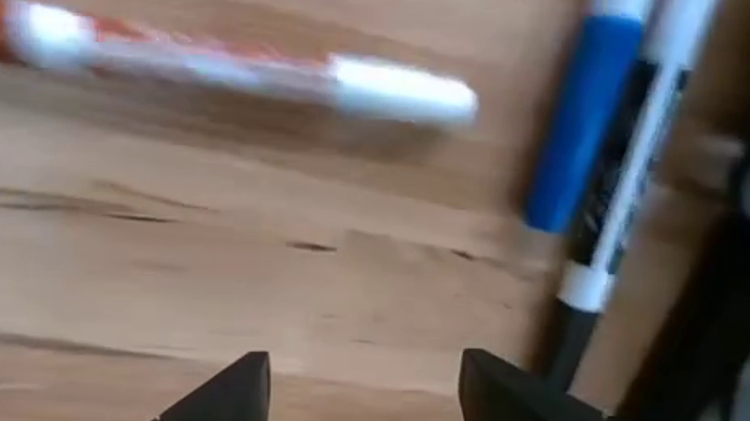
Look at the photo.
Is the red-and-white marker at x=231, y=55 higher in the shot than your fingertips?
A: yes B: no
A
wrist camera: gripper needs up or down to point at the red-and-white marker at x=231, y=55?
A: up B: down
A
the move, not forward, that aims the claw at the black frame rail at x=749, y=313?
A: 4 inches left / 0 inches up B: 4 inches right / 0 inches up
B
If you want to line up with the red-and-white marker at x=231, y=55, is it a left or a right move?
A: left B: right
A
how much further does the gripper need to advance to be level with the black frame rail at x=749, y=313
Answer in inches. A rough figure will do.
1 inch
